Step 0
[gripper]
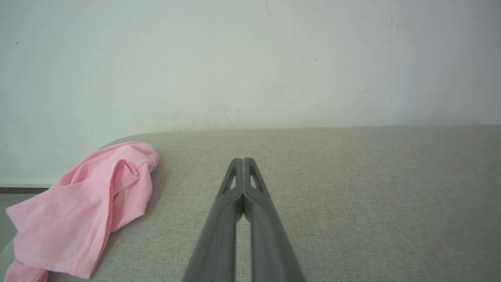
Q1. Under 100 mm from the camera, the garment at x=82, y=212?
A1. No

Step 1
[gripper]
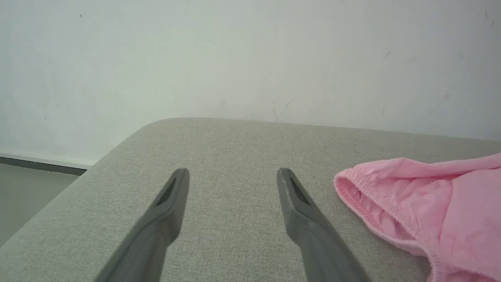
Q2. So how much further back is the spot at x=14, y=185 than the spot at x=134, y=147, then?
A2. 489 mm

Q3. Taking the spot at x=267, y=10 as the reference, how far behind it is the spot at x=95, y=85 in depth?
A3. 185 mm

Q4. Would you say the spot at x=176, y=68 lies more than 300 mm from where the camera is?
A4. Yes

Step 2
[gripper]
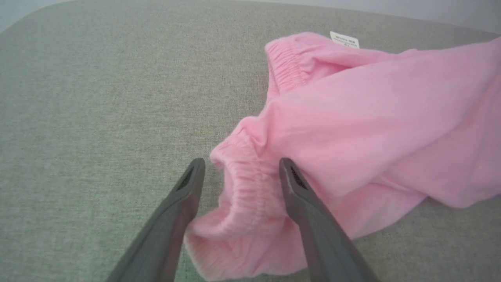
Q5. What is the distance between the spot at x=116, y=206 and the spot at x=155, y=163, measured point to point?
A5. 31 mm

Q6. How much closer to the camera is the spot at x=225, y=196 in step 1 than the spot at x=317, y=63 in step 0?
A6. 218 mm

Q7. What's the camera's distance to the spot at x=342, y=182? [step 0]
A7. 281 mm

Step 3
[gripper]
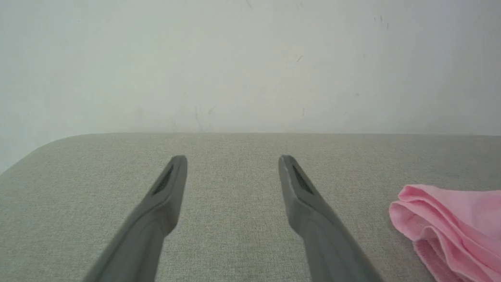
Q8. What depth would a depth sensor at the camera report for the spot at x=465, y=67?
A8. 563 mm

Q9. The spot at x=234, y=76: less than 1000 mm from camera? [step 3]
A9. Yes

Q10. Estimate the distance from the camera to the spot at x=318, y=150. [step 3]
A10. 396 mm

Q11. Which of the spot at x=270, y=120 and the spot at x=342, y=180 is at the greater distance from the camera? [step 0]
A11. The spot at x=270, y=120

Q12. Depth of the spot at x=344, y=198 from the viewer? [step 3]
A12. 287 mm

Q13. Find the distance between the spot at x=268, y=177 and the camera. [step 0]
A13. 298 mm

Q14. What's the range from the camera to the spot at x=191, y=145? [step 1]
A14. 387 mm

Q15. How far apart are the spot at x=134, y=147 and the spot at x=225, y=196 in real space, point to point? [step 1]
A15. 224 mm

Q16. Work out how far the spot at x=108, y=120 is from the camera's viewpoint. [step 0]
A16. 605 mm

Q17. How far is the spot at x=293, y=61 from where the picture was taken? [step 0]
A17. 490 mm

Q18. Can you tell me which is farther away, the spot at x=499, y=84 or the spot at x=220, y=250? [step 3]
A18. The spot at x=499, y=84

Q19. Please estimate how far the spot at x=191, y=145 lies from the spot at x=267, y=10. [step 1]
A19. 348 mm

